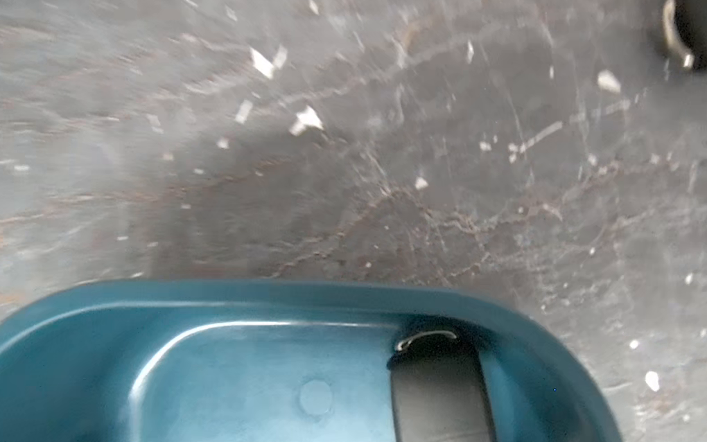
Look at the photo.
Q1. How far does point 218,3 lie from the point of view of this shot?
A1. Approximately 0.176 meters.

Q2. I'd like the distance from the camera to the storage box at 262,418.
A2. 0.165 meters from the camera.

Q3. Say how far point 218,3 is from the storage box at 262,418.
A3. Close to 0.138 meters.

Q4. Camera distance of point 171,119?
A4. Point 171,119 sits about 0.175 meters away.

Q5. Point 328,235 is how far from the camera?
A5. Roughly 0.170 meters from the viewpoint.

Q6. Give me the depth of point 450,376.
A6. Depth: 0.145 meters.

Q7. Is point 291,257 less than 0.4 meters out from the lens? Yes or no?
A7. yes

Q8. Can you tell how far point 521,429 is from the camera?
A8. 0.149 meters, roughly.

